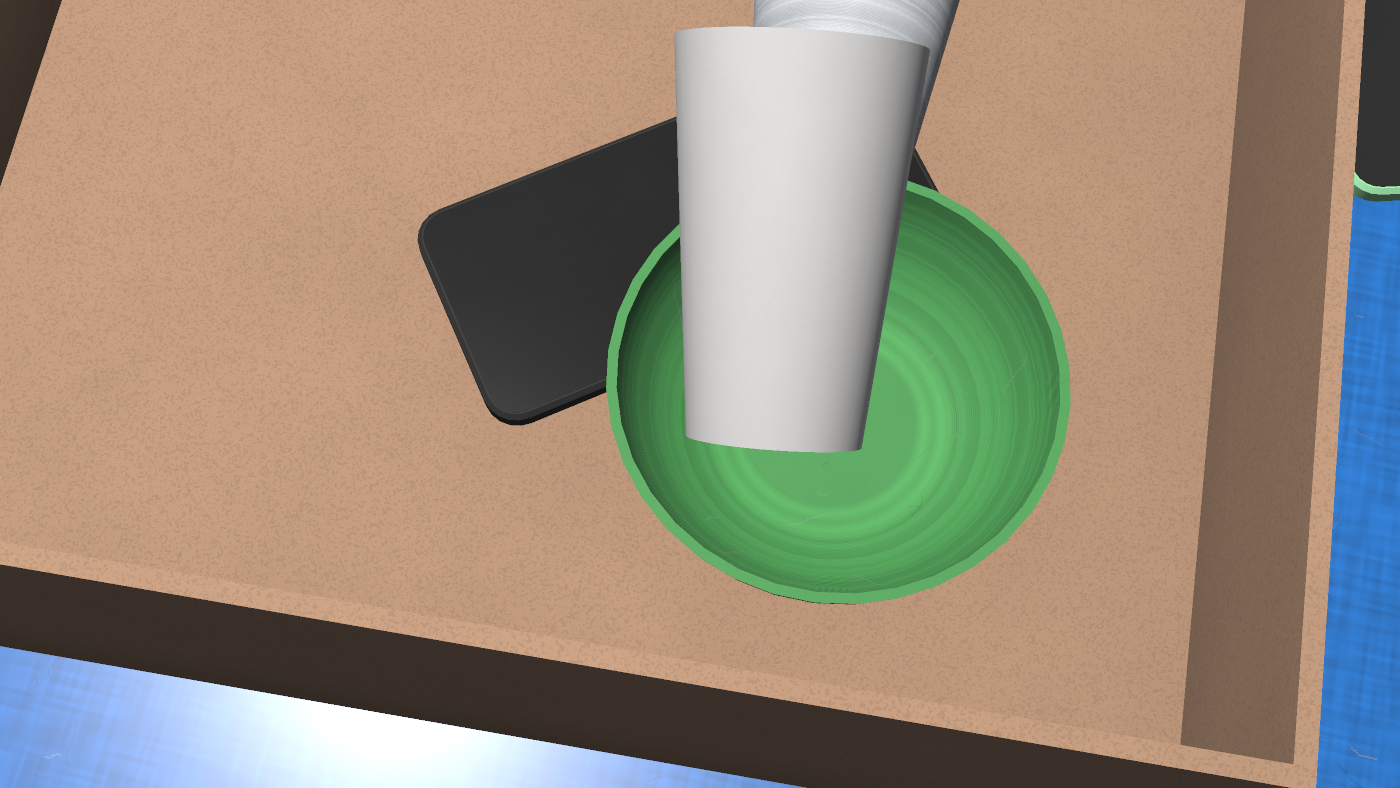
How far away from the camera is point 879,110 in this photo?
1.639ft

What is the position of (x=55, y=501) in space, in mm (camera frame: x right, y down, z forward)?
(-195, 32, 581)

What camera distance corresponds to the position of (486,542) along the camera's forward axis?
577 millimetres

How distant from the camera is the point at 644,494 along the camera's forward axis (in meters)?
0.535

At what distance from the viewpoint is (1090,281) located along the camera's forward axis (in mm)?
608

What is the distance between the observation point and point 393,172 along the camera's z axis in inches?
24.40

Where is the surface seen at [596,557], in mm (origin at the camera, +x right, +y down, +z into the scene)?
(-31, 49, 576)

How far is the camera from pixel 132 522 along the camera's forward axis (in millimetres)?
579

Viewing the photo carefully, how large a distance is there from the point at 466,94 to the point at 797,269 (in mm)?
177

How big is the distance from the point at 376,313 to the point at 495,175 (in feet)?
0.196

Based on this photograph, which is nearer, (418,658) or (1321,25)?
(418,658)

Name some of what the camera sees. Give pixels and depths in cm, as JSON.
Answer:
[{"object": "cup", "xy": [789, 226], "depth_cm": 49.8}]

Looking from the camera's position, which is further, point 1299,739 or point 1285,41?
point 1285,41

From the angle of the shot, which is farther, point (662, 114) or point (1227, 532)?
point (662, 114)

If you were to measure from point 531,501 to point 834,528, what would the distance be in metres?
0.092

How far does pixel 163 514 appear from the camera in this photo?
0.580 m

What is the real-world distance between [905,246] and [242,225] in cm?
21.1

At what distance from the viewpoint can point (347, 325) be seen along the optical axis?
0.601 metres
